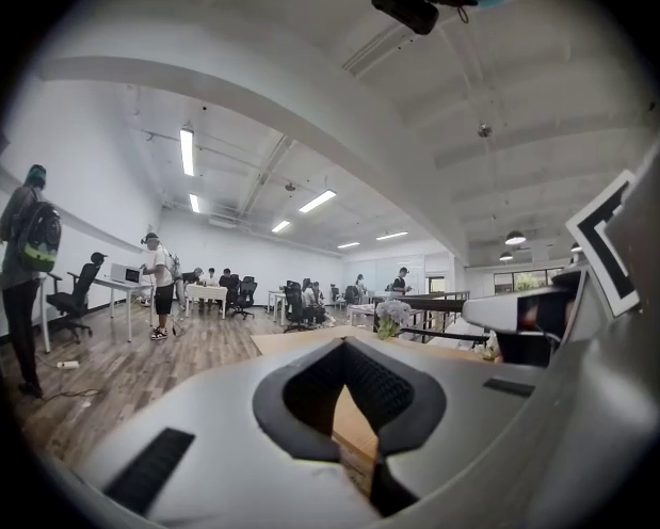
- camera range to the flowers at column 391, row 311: 1.7 ft
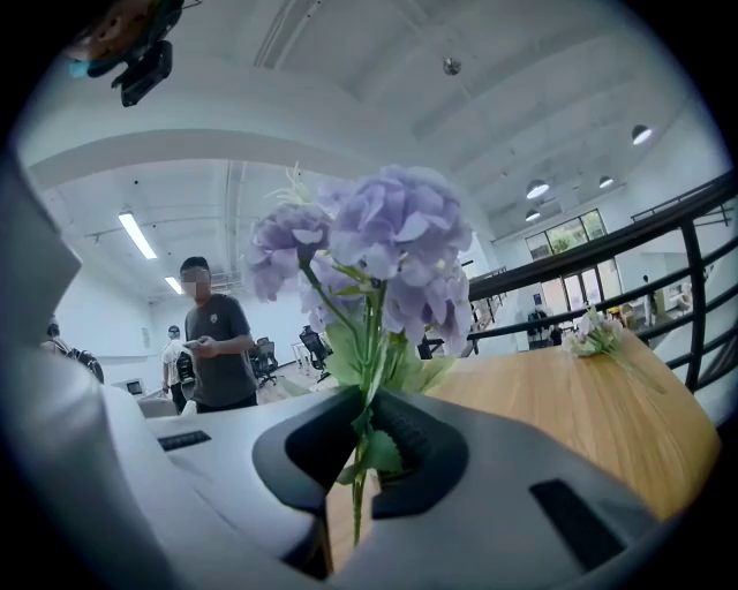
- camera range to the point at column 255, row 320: 14.7 ft
